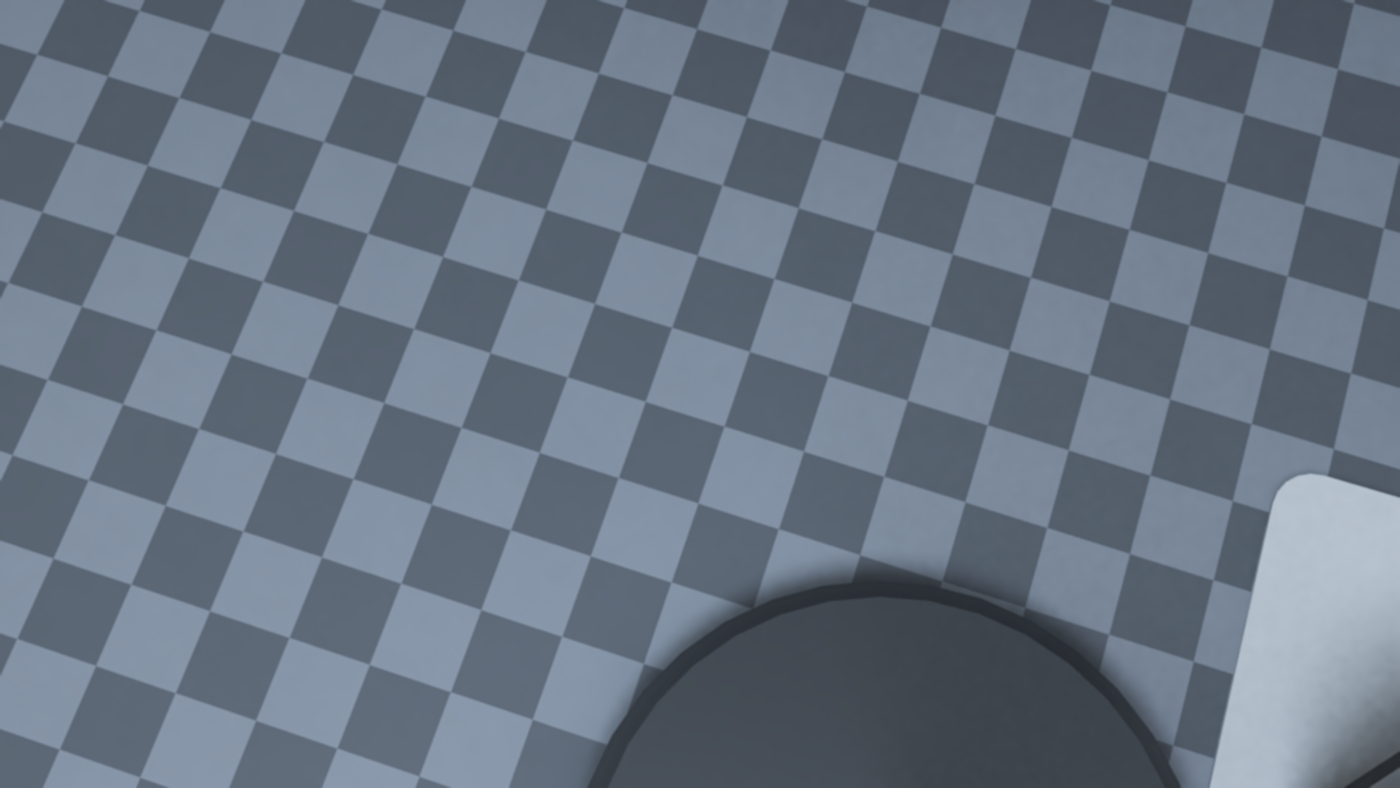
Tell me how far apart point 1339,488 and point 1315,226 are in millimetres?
74

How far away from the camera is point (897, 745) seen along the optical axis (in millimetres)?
409

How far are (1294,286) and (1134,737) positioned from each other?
0.448 ft

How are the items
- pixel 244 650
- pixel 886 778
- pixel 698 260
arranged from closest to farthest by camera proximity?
pixel 886 778, pixel 244 650, pixel 698 260

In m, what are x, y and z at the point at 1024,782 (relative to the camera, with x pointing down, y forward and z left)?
(0.092, 0.406, -0.077)

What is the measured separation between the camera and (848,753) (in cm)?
40.8

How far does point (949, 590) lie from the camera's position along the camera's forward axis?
425mm

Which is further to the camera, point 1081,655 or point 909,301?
point 909,301

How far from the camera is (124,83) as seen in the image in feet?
1.594

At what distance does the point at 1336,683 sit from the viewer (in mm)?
431

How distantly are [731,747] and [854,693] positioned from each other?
0.106 feet

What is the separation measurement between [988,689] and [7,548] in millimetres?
252

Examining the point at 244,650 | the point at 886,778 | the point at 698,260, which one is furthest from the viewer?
the point at 698,260

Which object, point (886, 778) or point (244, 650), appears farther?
point (244, 650)

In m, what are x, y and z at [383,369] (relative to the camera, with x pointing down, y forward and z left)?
(-0.007, 0.459, 0.084)

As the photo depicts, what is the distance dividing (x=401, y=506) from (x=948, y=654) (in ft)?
0.477

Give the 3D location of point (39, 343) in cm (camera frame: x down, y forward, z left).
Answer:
(-1.4, 46.2, 17.7)

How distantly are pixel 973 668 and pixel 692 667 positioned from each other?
0.068 metres

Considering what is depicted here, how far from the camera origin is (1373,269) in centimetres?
46.6

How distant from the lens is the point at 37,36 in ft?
1.609

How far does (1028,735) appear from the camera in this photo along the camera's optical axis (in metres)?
0.409

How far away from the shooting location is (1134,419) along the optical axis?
1.489 feet
